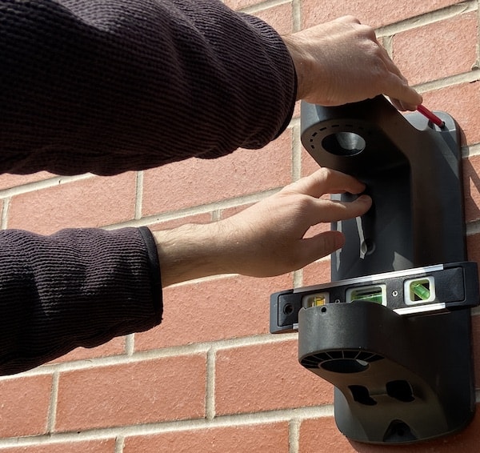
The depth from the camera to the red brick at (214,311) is one hundred fifty-two centimetres.
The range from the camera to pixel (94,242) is one hundred thirty-five centimetres.
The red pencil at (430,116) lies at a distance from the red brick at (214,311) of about thirty-three centimetres.
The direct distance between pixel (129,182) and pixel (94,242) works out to thirty centimetres.
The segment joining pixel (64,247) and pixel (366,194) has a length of thirty-one centimetres.
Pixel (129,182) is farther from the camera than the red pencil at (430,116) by twenty-six centimetres.
